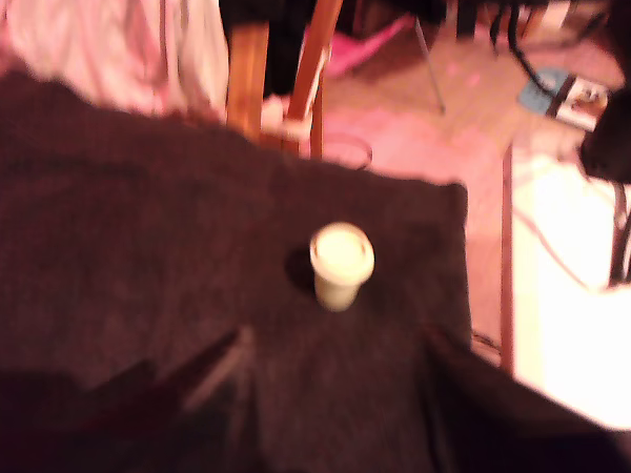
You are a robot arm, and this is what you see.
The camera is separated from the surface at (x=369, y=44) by 2069 mm.
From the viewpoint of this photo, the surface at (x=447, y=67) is 2018 mm away.
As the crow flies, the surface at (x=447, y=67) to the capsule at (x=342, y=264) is 1980 mm.
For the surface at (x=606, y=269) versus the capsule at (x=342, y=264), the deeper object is the surface at (x=606, y=269).
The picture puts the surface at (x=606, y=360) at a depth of 268 mm.
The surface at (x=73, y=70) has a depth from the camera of 579 mm.
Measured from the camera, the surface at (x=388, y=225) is 330 mm away.
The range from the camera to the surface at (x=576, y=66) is 2130 mm.
